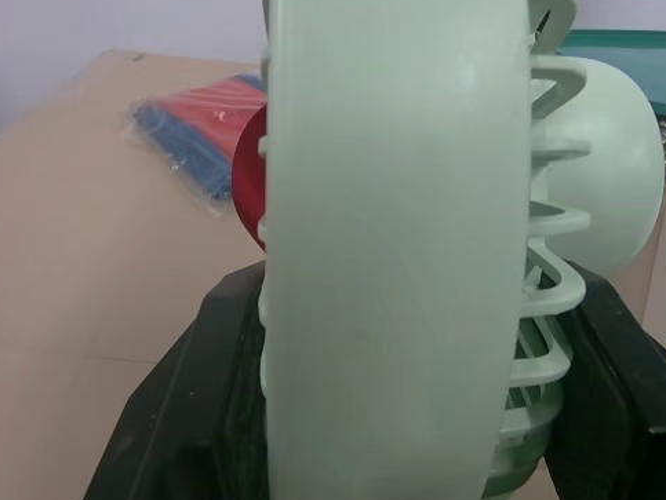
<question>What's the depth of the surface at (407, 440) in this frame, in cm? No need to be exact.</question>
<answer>Looks like 6 cm.</answer>
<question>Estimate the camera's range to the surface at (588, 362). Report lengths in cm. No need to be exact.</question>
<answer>It's about 6 cm away.</answer>
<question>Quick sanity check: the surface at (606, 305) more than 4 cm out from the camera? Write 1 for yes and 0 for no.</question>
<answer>1</answer>
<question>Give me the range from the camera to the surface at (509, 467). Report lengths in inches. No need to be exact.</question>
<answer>I'd estimate 3 in.</answer>
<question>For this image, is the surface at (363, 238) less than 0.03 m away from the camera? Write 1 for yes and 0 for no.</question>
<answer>0</answer>
